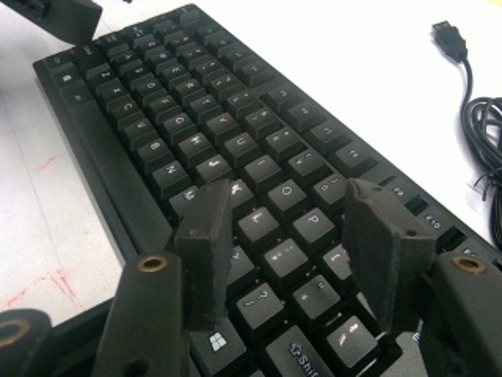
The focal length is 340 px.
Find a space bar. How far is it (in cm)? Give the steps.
Position in the image: (146, 225)
Endpoints: (104, 187), (135, 170)
Span in pixels = √((135 − 104)² + (187 − 170)²) = 35 px
Real span ≈ 1.6 cm
Distance from the camera = focal length × real span ÷ span in pixels = 340 × 1.6 ÷ 35 = 15.5 cm
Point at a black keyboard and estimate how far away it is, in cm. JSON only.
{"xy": [181, 113], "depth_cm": 18.7}
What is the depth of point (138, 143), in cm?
17.7
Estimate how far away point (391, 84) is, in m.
0.23
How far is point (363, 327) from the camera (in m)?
0.12
